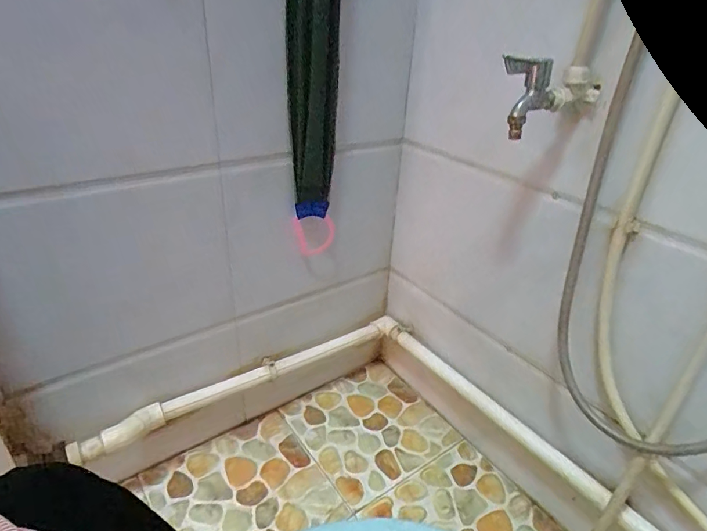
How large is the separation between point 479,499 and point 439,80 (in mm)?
799

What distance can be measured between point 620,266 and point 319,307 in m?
0.58

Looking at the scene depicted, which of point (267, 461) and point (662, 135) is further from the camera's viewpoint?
point (267, 461)

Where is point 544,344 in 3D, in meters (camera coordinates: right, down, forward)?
(0.320, 0.132, 0.752)

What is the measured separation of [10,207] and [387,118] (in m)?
0.59

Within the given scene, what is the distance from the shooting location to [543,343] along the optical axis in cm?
75.4

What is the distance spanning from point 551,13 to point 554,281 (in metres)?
0.42

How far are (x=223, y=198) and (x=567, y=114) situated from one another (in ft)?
1.69

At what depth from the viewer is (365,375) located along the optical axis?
1167 mm

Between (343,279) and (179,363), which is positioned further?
(343,279)

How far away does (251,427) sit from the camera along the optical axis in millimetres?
1012

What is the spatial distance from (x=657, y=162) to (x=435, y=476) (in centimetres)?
70.1

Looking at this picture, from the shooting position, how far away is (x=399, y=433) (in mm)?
1009

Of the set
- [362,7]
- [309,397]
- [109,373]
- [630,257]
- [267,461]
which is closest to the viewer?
[630,257]

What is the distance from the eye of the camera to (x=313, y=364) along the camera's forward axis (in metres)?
1.09

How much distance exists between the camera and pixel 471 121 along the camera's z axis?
2.669 feet

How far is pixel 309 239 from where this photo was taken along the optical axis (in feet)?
2.77

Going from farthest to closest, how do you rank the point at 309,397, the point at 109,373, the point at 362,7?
1. the point at 309,397
2. the point at 109,373
3. the point at 362,7

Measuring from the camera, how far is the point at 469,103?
80.8 cm

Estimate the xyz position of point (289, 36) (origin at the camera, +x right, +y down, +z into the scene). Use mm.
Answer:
(-90, -325, 635)

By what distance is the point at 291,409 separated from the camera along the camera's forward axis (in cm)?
107.3

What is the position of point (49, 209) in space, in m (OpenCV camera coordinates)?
(-0.394, -0.073, 0.580)
